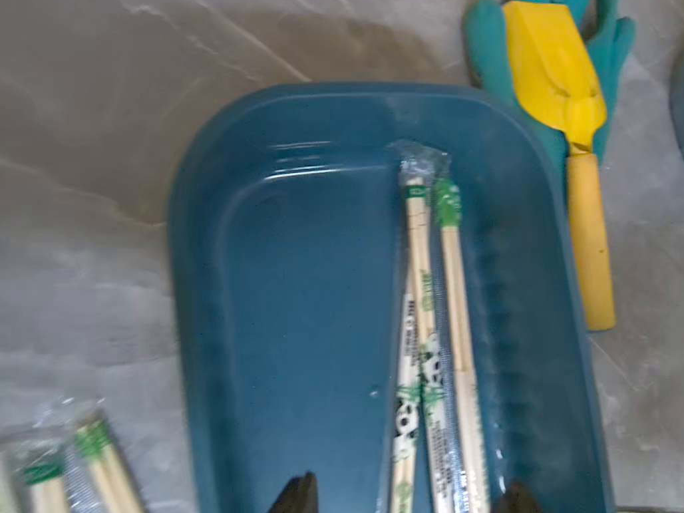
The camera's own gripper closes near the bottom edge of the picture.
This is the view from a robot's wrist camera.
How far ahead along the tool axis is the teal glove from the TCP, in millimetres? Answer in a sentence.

The teal glove lies ahead of the gripper tips, along the gripper axis, by 259 mm.

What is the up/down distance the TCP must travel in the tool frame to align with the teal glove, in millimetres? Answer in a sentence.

On the wrist cam picture, the teal glove is away from where the fingers aim, vertically, by 70 mm up.

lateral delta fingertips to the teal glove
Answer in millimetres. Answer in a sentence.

The side offset from the fingertips to the teal glove works out to 141 mm to the right.

